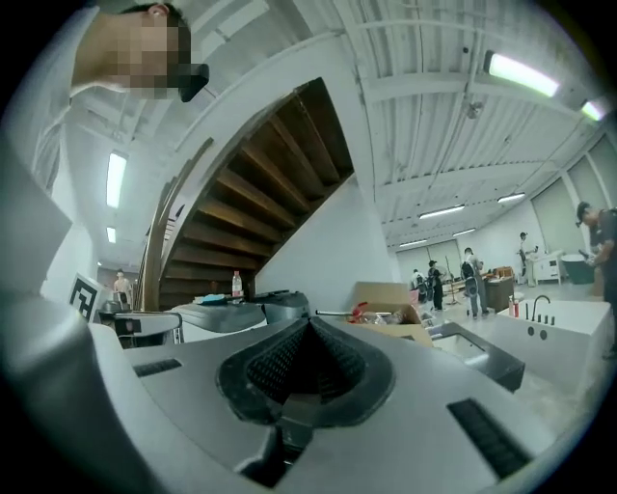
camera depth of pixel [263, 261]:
2.0 m
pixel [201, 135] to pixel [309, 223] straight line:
1.5 m
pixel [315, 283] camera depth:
1.7 m
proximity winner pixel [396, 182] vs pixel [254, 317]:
Pixel [254, 317]
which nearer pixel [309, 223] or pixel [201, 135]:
Pixel [201, 135]
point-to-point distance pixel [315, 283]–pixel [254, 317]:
1.0 m
